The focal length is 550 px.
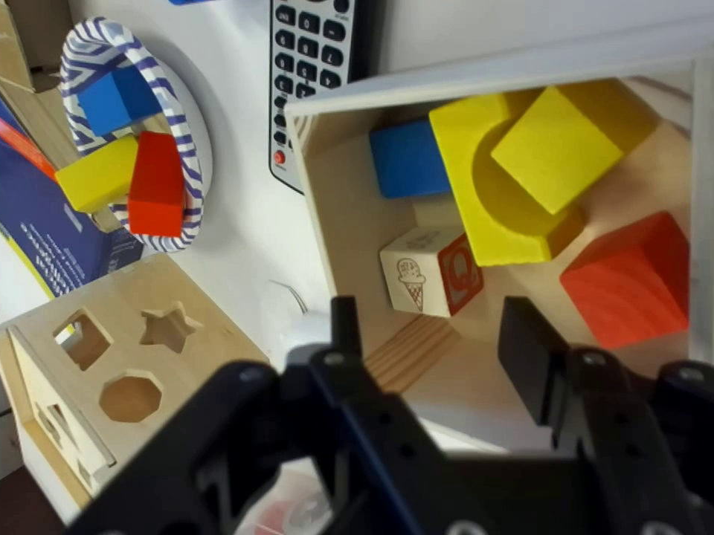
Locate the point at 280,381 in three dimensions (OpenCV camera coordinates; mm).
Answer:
(-17, 26, 122)

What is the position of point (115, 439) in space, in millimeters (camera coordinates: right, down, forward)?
(-154, 110, 341)

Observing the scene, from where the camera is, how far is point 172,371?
363mm

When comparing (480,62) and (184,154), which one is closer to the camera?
(480,62)

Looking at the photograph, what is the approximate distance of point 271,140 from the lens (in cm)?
27.5

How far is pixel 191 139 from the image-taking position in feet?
0.986

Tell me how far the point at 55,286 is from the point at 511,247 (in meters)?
0.529

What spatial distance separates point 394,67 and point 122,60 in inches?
8.45

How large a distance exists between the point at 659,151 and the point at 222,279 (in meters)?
0.291

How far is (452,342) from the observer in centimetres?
27.2

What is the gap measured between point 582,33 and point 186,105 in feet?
0.725

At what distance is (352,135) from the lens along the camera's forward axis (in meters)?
0.221

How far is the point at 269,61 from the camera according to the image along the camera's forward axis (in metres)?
0.251

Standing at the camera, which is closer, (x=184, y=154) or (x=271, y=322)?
(x=184, y=154)

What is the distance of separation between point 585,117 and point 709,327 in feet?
0.221

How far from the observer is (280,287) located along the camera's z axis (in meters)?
0.349

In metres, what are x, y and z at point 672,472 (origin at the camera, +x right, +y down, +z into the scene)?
(0.048, 0.031, 0.086)

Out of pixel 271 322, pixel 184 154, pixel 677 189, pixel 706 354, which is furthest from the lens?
pixel 271 322

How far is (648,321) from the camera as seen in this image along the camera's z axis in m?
0.184

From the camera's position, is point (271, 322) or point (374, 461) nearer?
point (374, 461)

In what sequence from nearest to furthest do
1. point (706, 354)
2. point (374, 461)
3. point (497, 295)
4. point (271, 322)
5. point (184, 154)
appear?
point (374, 461), point (706, 354), point (497, 295), point (184, 154), point (271, 322)

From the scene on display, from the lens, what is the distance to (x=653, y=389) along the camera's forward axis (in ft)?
0.416

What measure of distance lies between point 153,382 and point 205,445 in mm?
312
